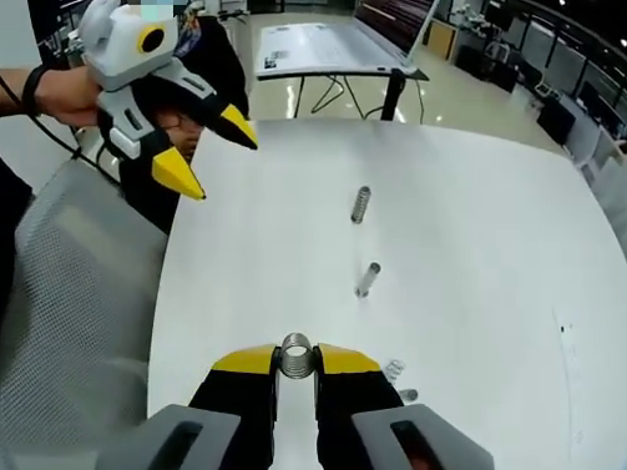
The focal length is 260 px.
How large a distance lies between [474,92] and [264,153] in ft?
12.478

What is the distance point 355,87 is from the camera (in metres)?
2.321

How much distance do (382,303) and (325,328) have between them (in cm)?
7.0

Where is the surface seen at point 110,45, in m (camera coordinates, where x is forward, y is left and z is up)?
(0.108, 0.141, 0.137)

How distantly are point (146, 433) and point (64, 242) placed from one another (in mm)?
250

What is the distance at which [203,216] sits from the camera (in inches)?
13.29

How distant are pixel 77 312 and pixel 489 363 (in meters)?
0.464

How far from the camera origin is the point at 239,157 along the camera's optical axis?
412 millimetres

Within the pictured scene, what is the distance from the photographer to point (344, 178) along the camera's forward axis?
15.54 inches

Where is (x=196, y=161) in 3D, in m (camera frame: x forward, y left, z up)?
(0.403, 0.197, 0.125)

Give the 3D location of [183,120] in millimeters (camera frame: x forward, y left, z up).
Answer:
(220, 126, 114)

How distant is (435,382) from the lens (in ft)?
0.765

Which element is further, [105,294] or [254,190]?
[254,190]

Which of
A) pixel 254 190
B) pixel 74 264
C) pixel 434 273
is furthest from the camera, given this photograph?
pixel 254 190

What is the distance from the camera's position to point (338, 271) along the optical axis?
0.305 meters

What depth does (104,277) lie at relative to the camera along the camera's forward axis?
8.64 inches

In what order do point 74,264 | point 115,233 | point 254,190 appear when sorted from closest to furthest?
point 74,264 < point 115,233 < point 254,190

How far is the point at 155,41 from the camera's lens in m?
0.135

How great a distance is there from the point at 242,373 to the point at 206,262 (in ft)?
0.793

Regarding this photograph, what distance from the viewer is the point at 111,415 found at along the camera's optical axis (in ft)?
0.560

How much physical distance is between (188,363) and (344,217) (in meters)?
0.262

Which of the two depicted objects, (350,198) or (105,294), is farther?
(350,198)

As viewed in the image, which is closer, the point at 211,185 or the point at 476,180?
the point at 211,185
